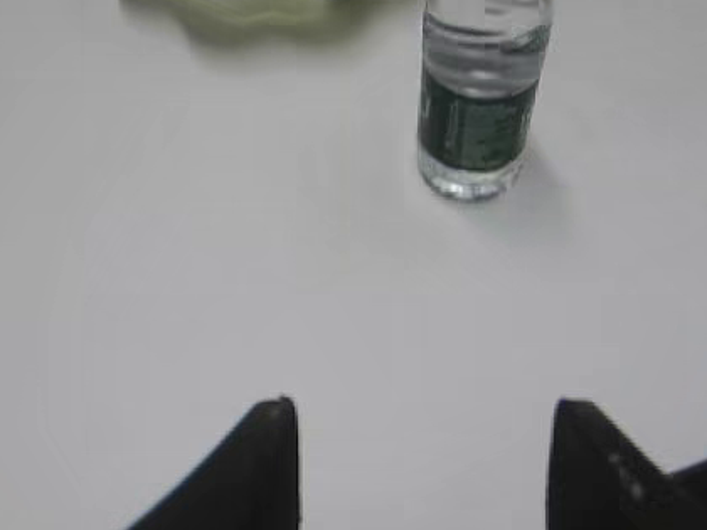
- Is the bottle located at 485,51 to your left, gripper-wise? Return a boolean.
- false
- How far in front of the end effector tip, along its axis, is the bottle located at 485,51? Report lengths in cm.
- 26.9 cm
